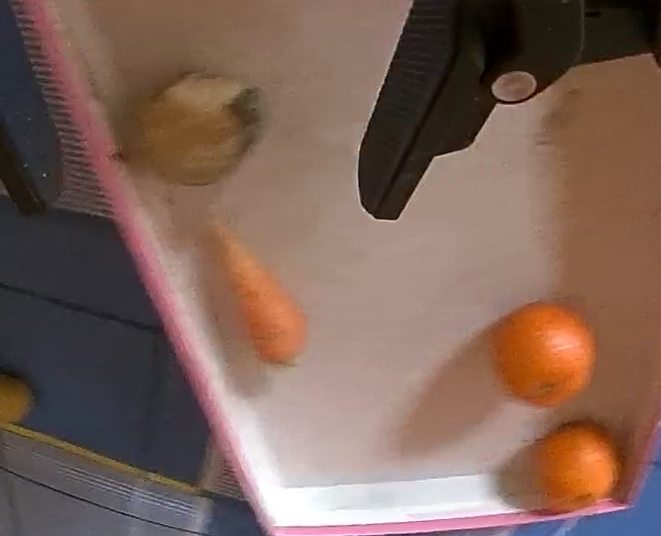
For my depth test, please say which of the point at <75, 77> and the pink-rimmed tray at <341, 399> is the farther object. the pink-rimmed tray at <341, 399>
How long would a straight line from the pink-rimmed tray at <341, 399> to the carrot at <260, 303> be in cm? approximately 7.2 centimeters
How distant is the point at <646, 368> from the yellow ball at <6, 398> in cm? approximately 30.7 centimeters
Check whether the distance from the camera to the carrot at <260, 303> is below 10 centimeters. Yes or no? no
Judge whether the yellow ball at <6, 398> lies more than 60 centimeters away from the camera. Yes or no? no
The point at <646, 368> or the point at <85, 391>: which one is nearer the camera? the point at <646, 368>
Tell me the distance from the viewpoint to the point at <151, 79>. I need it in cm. approximately 19.3 centimeters
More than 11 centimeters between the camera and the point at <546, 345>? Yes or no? yes
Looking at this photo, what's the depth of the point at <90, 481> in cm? approximately 33.4 centimeters
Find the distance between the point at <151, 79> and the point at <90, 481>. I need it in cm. approximately 25.3 centimeters
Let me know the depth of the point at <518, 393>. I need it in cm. approximately 22.1 centimeters
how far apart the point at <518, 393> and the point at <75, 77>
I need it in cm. approximately 18.6 centimeters
